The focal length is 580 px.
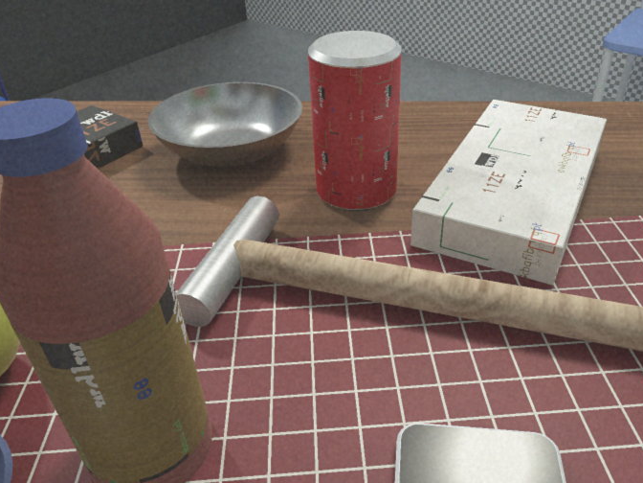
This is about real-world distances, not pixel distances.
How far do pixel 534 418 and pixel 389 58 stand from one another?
24.2 cm

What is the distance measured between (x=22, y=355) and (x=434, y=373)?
0.793 feet

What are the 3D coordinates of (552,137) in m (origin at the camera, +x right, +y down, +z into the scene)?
(0.191, -0.086, 0.469)

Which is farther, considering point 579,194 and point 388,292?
point 579,194

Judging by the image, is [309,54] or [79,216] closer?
[79,216]

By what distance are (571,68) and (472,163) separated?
240.0 centimetres

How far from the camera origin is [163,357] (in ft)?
0.770

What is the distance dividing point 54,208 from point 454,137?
423 mm

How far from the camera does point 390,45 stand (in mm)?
399

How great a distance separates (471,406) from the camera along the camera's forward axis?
30.3 centimetres

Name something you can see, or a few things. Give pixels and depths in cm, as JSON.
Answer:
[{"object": "can", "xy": [355, 118], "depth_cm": 40.3}, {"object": "box", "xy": [511, 190], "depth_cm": 40.9}, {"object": "hammer", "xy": [445, 295], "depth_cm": 34.2}, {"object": "bowl", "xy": [226, 122], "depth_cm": 57.4}]

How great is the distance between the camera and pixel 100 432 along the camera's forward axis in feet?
0.787

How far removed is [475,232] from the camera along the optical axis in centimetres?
38.1

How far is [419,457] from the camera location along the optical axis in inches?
10.72

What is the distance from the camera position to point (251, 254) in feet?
1.241

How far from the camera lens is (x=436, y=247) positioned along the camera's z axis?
0.404 m

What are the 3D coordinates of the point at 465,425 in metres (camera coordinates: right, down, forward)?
(0.074, 0.095, 0.294)
